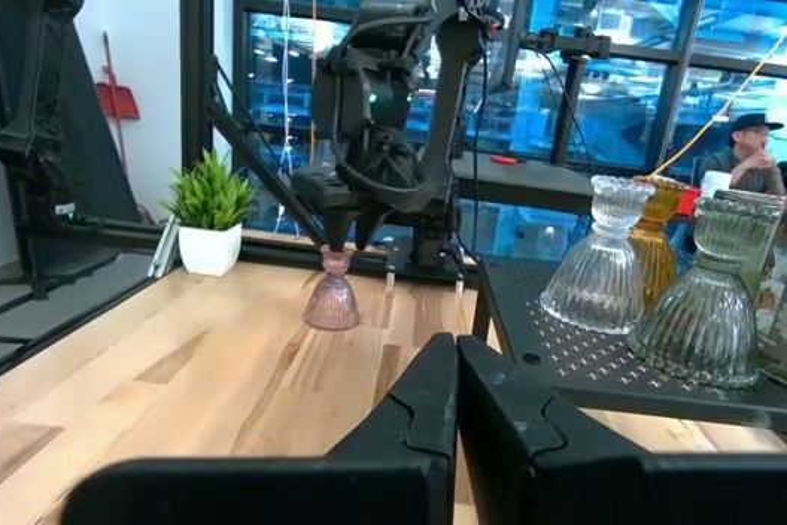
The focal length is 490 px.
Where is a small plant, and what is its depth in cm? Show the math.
Pixel: (213, 193)
Edge pixels: (180, 171), (235, 223)
Size in the image = √((235 − 180)² + (223 − 171)²) = 76 px
Physical size ≈ 10.3 cm
Depth = focal length × physical size ÷ size in the image = 490 × 10.3 ÷ 76 = 66.4 cm
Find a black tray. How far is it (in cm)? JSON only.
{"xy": [580, 360], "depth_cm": 26.1}
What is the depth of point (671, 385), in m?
0.25
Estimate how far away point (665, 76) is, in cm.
283.0
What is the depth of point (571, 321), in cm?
31.0
